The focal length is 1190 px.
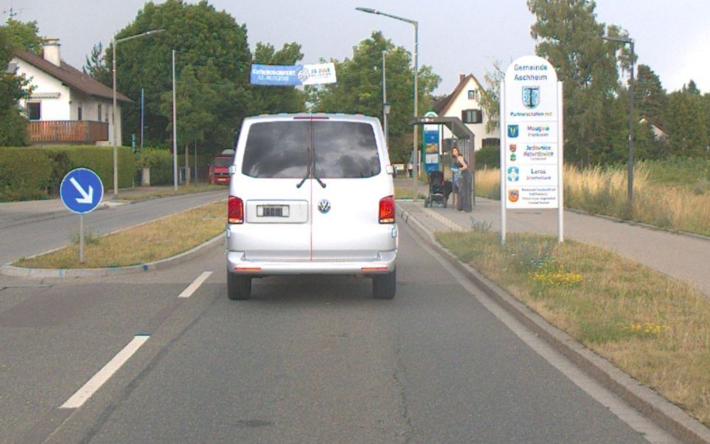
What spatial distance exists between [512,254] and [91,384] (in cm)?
888

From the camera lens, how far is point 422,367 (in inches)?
348

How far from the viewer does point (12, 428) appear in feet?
22.6

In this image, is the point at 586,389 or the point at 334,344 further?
the point at 334,344

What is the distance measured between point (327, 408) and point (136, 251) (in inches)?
458

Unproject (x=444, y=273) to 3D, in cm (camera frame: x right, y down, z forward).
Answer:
(119, 65, 1605)

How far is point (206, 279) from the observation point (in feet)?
50.1

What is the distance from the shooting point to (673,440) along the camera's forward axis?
6.58 m

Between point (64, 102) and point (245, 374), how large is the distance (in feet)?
226

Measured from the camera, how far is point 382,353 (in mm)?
9604

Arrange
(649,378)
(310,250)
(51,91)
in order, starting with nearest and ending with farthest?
1. (649,378)
2. (310,250)
3. (51,91)

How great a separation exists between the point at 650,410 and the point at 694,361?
985 mm

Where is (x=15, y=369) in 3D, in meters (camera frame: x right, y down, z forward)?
(-2.47, 1.02, 8.70)

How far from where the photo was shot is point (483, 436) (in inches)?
265

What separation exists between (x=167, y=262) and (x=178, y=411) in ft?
31.3

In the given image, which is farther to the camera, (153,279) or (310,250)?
(153,279)

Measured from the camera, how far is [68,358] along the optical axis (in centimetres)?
921

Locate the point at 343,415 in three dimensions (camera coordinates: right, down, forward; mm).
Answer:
(-67, 1104, 7216)

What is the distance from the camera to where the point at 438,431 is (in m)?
6.81

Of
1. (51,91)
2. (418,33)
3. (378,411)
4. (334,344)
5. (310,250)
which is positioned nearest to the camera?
(378,411)

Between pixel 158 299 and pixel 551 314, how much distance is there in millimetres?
4523

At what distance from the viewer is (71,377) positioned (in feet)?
27.8

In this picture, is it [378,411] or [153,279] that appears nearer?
[378,411]
